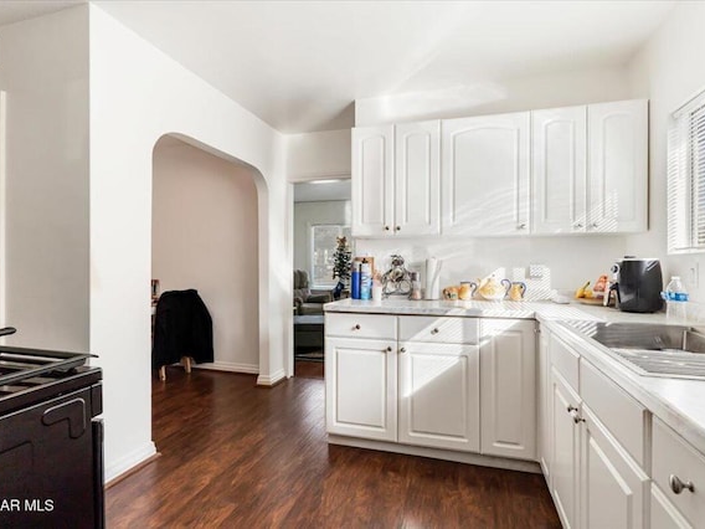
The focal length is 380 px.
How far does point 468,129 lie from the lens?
2.62 meters

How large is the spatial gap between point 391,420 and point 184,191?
3516mm

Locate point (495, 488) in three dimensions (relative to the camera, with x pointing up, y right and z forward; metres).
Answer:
(-1.18, 0.76, 2.02)

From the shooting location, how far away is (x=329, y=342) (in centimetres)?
247

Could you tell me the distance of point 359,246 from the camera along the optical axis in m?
3.15

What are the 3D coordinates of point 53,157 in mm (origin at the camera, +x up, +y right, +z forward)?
(576, -1600, 2103)

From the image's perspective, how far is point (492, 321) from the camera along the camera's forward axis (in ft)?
7.10

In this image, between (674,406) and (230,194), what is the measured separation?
4.20 meters

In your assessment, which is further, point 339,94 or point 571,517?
point 339,94

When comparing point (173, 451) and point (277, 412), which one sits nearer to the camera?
point (173, 451)

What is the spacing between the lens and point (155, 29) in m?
2.26

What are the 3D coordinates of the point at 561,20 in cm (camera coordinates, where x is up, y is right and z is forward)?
(137, 118, 213)

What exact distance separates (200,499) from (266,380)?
1.86 metres

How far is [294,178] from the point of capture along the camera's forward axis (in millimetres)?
4066

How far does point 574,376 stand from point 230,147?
2907 mm

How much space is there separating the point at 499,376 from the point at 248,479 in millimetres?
1502

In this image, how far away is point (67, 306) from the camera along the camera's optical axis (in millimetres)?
2061

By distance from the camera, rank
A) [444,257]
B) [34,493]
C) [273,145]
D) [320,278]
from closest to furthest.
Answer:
[34,493]
[444,257]
[273,145]
[320,278]

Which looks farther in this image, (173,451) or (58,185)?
(173,451)

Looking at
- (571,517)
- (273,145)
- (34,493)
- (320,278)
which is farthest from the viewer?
(320,278)

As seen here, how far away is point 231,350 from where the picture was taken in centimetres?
430

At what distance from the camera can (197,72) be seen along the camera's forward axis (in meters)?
2.77

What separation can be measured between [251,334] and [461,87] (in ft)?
10.3
